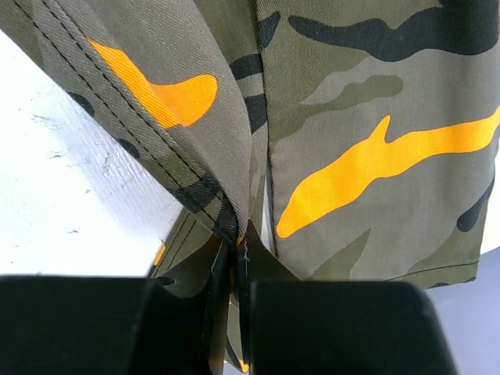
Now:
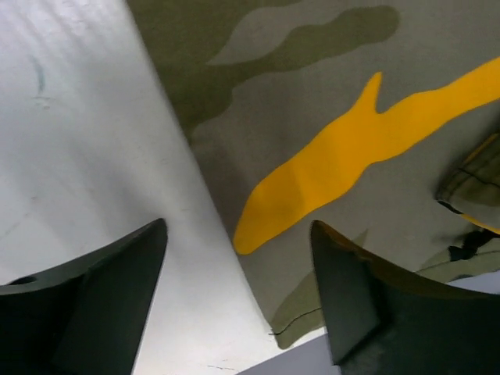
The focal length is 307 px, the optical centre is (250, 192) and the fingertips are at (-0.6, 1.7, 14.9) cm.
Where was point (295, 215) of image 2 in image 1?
[321, 211]
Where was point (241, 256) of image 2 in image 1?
[279, 239]
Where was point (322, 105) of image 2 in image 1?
[352, 133]
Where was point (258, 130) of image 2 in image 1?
[310, 145]
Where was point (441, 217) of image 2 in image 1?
[425, 228]
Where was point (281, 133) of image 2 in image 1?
[323, 148]
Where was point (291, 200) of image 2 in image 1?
[320, 199]
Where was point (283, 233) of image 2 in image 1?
[310, 225]
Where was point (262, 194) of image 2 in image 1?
[302, 192]
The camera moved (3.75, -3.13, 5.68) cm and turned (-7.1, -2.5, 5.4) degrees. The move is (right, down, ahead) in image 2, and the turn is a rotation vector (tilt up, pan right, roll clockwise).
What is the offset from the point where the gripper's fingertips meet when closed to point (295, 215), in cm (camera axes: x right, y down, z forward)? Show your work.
Same point in image 1: (321, 211)
Lens distortion: small
Without the rotation = (321, 211) rotated by (7.1, 2.5, -5.4) degrees = (335, 165)
Disparity in y = 165 − 215 = -50 px
Pixels from centre = 165 − 192 = -27 px
Depth = (focal length × move down − pixels from centre × move ahead) / disparity = (307 × (-3.13) − (-27) × 5.68) / (-50) = (-960.91 − (-153.36)) / (-50) = -807.55 / (-50) = 16.2 cm
Right of the camera = (x − centre x) × depth / focal length = (295 − 250) × 16.2 / 307 = 2.4 cm
Down from the camera = (y − centre y) × depth / focal length = (215 − 192) × 16.2 / 307 = 1.2 cm
Offset = (right, down, depth) − fingertips = (2.4, 1.2, 16.2) − (-0.6, 1.7, 14.9) = (3.0, -0.5, 1.3) cm
Would closing now pinch that exact spot? maybe
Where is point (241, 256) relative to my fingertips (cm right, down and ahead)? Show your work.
Same point in image 1: (279, 239)
Lens distortion: small
Without the rotation = (279, 239) rotated by (7.1, 2.5, -5.4) degrees = (295, 197)
Disparity in y = 197 − 256 = -59 px
Pixels from centre = 197 − 192 = 5 px
Depth = (focal length × move down − pixels from centre × move ahead) / disparity = (307 × (-3.13) − 5 × 5.68) / (-59) = (-960.91 − 28.4) / (-59) = -989.31 / (-59) = 16.8 cm
Right of the camera = (x − centre x) × depth / focal length = (241 − 250) × 16.8 / 307 = -0.5 cm
Down from the camera = (y − centre y) × depth / focal length = (256 − 192) × 16.8 / 307 = 3.5 cm
Offset = (right, down, depth) − fingertips = (-0.5, 3.5, 16.8) − (-0.6, 1.7, 14.9) = (0.1, 1.8, 1.9) cm
Would closing now pinch that exact spot? no
